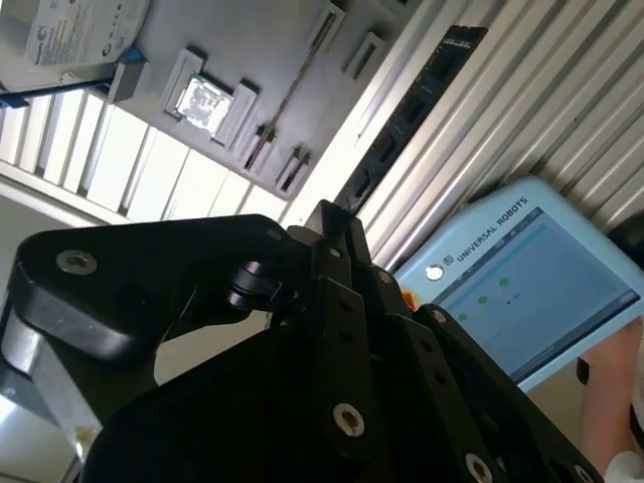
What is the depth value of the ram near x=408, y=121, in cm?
Approximately 13.8 centimetres.

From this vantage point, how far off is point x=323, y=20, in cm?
Approximately 28.7 centimetres.

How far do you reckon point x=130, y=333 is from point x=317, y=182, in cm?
Approximately 31.5 centimetres.

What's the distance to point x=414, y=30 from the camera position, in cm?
Approximately 31.0 centimetres.

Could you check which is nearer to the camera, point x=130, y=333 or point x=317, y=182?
Point x=130, y=333.

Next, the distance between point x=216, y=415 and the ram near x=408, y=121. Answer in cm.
Approximately 11.2 centimetres.

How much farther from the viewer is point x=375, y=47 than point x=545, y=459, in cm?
Approximately 21.5 centimetres.

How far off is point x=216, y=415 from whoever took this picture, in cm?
Approximately 6.3 centimetres.

